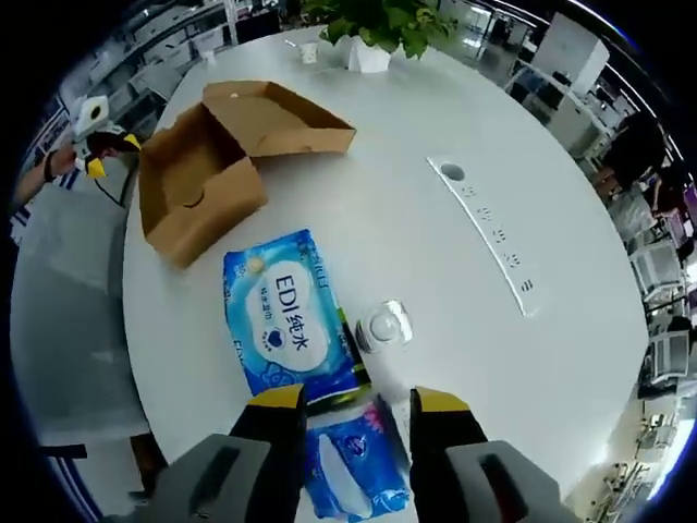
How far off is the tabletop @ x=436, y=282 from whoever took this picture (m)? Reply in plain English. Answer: The tabletop @ x=436, y=282 is at a depth of 0.264 m.
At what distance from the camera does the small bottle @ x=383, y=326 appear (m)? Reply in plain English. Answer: In camera coordinates, the small bottle @ x=383, y=326 has a depth of 0.131 m.
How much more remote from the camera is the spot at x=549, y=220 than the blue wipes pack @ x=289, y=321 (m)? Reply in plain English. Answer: The spot at x=549, y=220 is more remote from the camera than the blue wipes pack @ x=289, y=321 by 0.102 m.
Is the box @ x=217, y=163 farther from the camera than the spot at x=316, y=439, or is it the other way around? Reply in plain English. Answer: Of the box @ x=217, y=163 and the spot at x=316, y=439, the more distant from the viewpoint is the box @ x=217, y=163.
